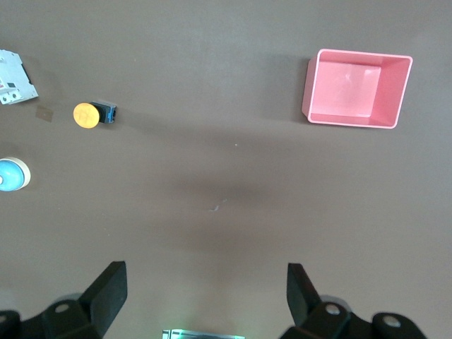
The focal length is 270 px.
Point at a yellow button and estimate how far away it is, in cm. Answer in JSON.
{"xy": [87, 116], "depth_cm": 42.0}
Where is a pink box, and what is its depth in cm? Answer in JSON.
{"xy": [354, 88], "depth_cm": 48.5}
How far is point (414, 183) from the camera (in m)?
0.541
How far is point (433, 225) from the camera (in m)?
0.569
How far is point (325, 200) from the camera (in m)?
0.550
